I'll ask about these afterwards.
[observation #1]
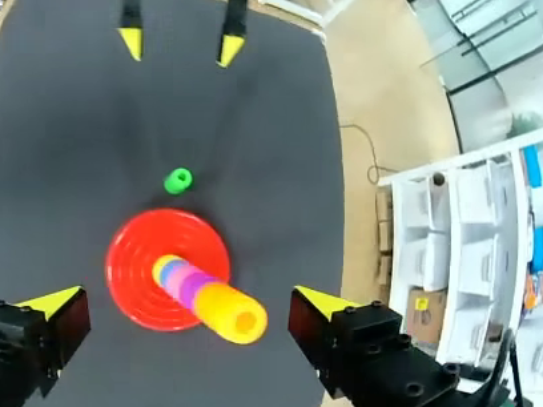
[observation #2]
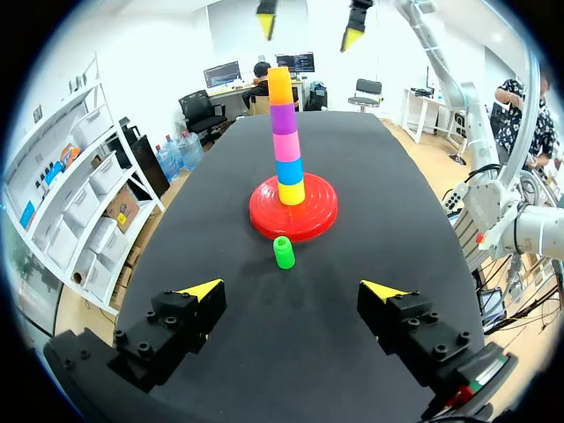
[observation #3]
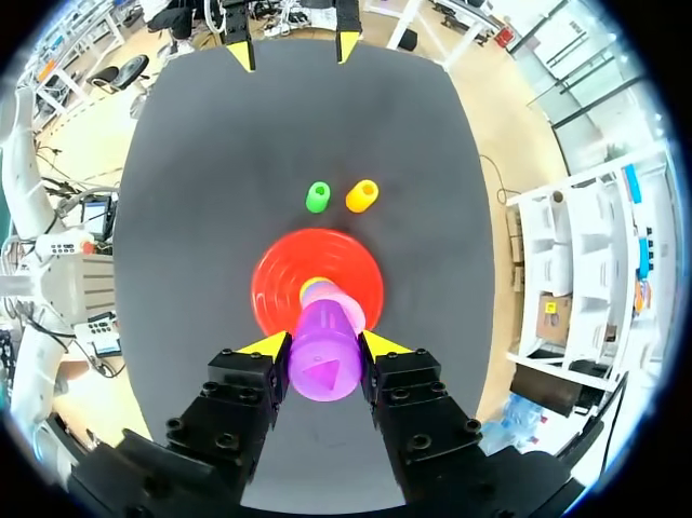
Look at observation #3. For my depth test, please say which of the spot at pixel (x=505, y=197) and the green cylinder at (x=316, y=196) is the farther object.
the spot at pixel (x=505, y=197)
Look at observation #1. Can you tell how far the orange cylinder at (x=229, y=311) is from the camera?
~16 cm
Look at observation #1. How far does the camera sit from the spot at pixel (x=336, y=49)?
~176 cm
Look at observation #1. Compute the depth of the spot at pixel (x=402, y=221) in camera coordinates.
~157 cm
